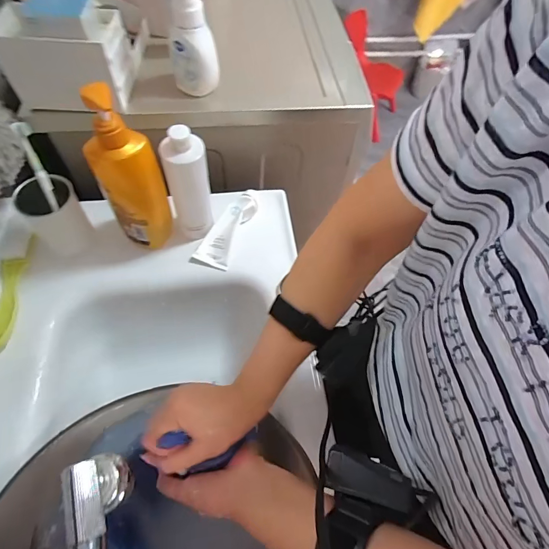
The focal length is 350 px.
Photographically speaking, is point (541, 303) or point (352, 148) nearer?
point (541, 303)

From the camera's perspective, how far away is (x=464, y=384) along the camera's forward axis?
228mm

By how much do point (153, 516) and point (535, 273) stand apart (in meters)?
0.520

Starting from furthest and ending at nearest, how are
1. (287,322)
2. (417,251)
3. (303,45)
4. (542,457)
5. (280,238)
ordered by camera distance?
(303,45), (280,238), (287,322), (417,251), (542,457)

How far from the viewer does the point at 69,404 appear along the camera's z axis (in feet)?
1.745

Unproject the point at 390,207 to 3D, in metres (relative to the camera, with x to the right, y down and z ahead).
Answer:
(0.098, -0.057, 0.303)

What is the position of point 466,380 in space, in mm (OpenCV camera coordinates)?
(121, 67, 225)

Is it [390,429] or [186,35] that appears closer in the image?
[390,429]

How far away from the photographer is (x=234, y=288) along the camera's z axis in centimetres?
59.7

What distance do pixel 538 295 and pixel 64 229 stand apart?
61.5 centimetres

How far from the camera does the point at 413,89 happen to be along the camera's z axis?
2.210m

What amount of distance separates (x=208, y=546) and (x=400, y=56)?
2.438 metres

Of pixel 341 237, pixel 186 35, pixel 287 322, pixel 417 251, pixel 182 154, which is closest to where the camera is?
pixel 417 251

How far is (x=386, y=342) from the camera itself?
1.328 feet

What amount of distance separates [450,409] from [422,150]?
182 mm

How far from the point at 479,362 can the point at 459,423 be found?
0.174 feet

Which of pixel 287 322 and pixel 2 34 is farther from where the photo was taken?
pixel 2 34

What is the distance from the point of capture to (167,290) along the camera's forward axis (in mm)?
587

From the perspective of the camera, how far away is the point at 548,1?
6.80 inches

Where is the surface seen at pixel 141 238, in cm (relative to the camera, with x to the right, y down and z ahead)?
(-21.5, -5.8, 57.0)

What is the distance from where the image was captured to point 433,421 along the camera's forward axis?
0.922 ft

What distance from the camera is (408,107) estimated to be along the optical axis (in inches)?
85.47

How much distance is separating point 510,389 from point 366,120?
1.950 ft
